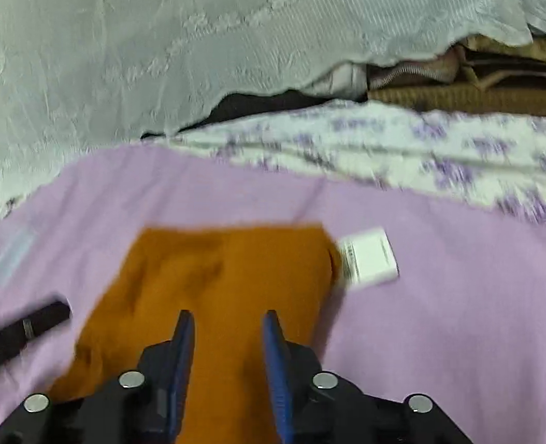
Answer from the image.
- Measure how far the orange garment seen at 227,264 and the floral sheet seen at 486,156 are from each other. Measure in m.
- around 0.269 m
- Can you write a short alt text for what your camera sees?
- A black gripper reaches over a brownish-orange cloth lying on a purple surface, with other fabrics behind it.
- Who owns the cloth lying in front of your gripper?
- The photo can't tell.
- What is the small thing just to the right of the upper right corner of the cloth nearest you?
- It is a small white rectangular piece that looks like a tag or card.
